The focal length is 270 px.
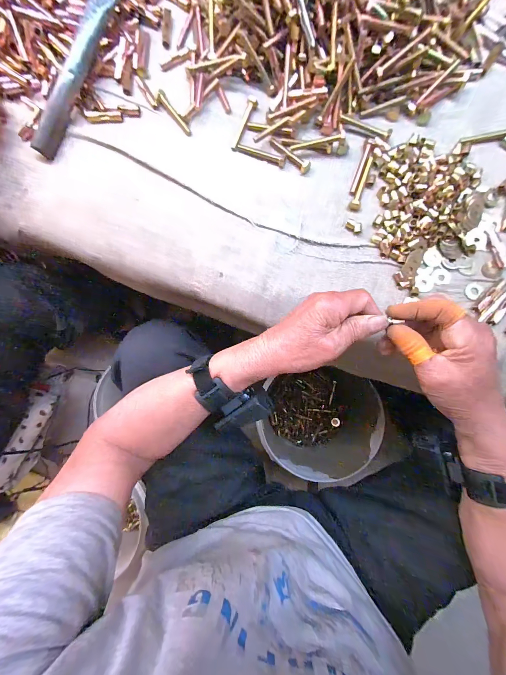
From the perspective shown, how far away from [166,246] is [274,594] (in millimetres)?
393

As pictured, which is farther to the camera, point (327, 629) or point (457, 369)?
point (327, 629)

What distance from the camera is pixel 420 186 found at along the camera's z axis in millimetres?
311

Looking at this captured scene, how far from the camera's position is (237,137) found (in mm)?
354

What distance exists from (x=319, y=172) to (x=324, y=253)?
0.104 m

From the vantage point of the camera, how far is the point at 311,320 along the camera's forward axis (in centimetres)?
24.7

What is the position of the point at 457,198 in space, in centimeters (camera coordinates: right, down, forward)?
(24.1, -16.3, 31.9)

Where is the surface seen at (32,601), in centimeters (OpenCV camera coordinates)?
(-14.0, 16.8, 17.2)

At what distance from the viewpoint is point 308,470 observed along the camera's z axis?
58.2 centimetres

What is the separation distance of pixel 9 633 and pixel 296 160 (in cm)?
47.2

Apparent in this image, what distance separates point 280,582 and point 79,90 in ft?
2.078

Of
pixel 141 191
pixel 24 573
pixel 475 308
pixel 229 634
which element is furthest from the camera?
pixel 141 191

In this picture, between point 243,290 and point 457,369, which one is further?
point 243,290

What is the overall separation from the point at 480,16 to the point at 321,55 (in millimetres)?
202

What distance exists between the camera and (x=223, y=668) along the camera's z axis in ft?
0.606

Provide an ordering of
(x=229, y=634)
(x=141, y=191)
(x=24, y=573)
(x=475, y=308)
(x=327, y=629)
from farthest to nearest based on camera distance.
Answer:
(x=141, y=191) → (x=475, y=308) → (x=327, y=629) → (x=229, y=634) → (x=24, y=573)

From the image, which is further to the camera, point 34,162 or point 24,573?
point 34,162

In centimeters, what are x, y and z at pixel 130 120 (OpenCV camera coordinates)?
(-16.4, -29.2, 36.5)

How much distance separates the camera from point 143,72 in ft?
1.200

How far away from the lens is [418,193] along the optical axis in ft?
1.032

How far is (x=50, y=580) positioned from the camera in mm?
184

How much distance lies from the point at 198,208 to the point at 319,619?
46.7 centimetres

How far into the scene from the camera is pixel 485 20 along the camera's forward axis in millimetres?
328
